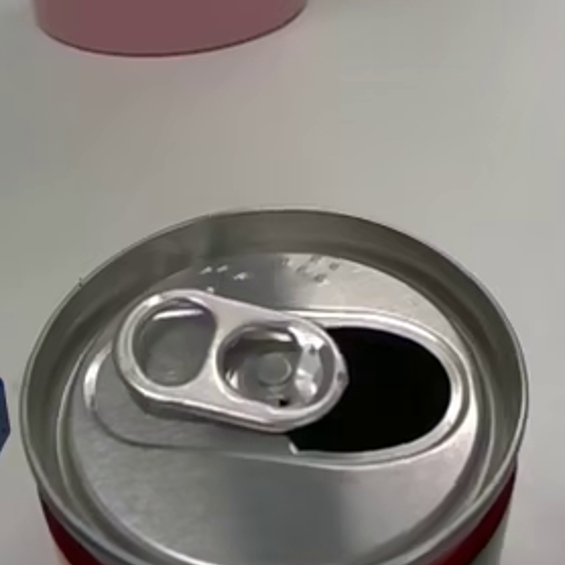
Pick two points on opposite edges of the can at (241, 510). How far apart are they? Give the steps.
Real size ~ 4.4 cm
Opposite edges: (43, 510), (509, 510)
Size in pixels = 509 - 43 = 466 px
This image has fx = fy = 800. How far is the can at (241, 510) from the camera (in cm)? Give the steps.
Depth = focal length * real size / size in pixels = 800 * 4.4 / 466 = 7.6 cm
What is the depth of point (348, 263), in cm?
9.8
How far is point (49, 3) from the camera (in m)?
0.39
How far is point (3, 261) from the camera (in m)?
0.26
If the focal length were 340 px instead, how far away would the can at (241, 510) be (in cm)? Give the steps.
Depth = focal length * real size / size in pixels = 340 * 4.4 / 466 = 3.2 cm
